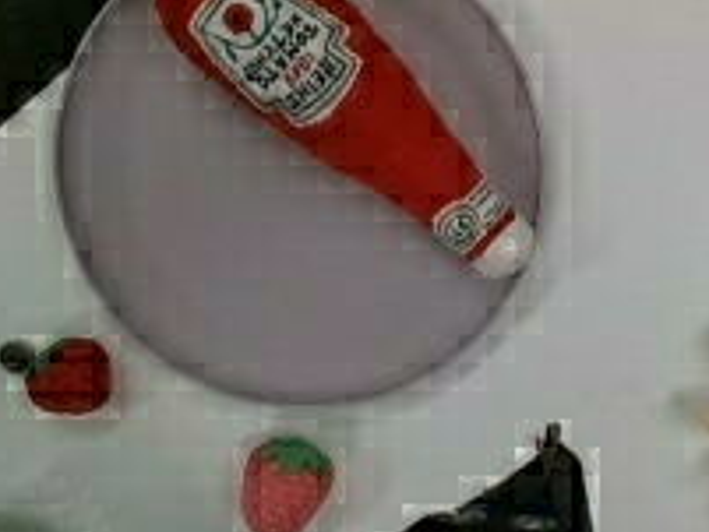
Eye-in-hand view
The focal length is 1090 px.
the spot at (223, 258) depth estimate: 60cm
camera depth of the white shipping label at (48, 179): not visible
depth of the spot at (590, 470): 58cm
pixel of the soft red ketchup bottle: (336, 86)
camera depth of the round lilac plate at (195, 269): 60cm
